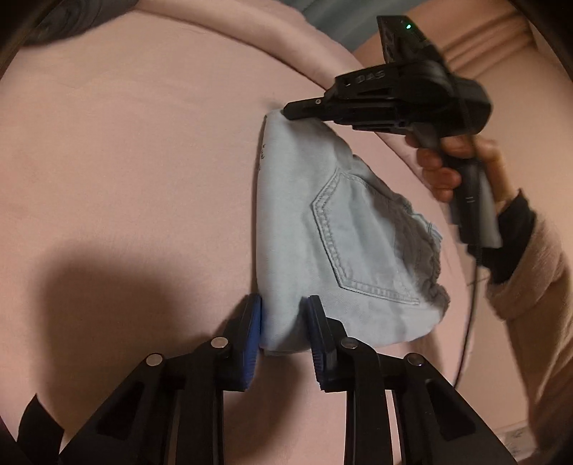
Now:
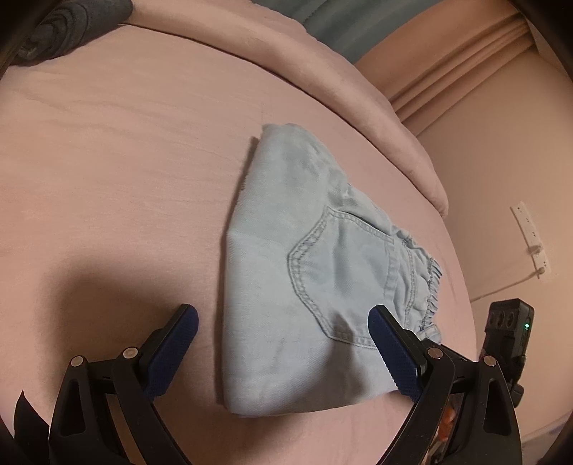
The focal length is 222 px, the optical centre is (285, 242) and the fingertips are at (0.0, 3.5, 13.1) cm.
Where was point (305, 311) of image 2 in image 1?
[329, 256]
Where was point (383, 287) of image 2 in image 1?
[392, 245]
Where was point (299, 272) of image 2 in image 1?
[326, 218]
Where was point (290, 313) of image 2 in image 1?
[318, 257]
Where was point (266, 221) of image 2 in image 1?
[289, 182]
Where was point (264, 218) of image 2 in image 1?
[287, 179]
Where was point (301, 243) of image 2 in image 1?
[321, 194]
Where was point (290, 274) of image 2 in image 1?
[316, 221]
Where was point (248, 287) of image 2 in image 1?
[279, 233]
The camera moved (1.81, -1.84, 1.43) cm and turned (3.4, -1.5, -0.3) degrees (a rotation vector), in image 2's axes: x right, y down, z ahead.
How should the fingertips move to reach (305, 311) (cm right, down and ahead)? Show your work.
Match in image 1: (329, 256)
Lens distortion: too large to triangulate
Estimated depth: about 11.9 cm
Right of the camera = (x - centre x) * depth / focal length = (305 - 285) * 11.9 / 222 = 1.1 cm
Down from the camera = (y - centre y) * depth / focal length = (311 - 242) * 11.9 / 222 = 3.7 cm
Offset = (right, down, depth) - fingertips = (1.1, 3.7, 11.9) - (0.0, 3.5, 13.1) = (1.1, 0.2, -1.2) cm
Is that point where the fingertips would close? yes
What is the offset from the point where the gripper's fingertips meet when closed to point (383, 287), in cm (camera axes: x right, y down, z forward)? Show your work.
Match in image 1: (392, 245)
Lens distortion: too large to triangulate
Estimated depth: about 16.6 cm
Right of the camera: about 8.0 cm
Down from the camera: about 3.6 cm
Offset = (right, down, depth) - fingertips = (8.0, 3.6, 16.6) - (0.0, 3.5, 13.1) = (8.0, 0.1, 3.5) cm
Is that point where the fingertips would close? no
